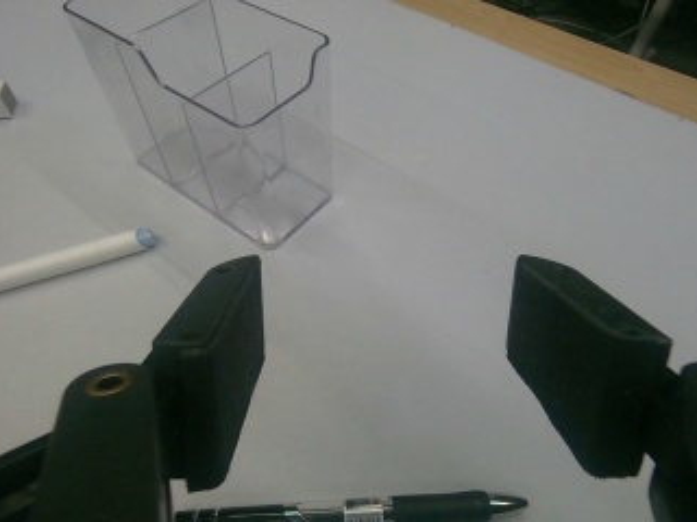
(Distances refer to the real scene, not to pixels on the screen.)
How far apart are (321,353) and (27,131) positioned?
27.2cm

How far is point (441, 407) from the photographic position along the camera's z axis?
0.216 meters

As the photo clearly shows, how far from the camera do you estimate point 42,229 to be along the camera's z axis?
0.275 meters

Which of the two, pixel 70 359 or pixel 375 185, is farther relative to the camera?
pixel 375 185

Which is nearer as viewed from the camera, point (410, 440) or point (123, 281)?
point (410, 440)

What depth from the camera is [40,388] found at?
0.216 metres

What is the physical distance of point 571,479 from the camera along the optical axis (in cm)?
19.8

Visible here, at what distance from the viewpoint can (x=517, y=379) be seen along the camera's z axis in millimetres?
225

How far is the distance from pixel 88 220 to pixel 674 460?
0.299 metres

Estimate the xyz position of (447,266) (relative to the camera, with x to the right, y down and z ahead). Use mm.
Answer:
(55, 3, 264)

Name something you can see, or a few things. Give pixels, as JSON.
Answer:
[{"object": "black pen", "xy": [367, 507]}, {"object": "organizer", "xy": [212, 107]}]

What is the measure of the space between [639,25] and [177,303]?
183.1cm

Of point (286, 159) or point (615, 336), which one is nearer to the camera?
point (615, 336)

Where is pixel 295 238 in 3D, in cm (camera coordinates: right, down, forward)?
(-3.1, -1.3, 27.4)

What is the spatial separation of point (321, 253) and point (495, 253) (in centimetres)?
9.9

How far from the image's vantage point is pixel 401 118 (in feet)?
1.127

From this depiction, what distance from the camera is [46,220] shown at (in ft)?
0.914

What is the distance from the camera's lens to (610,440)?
0.239ft
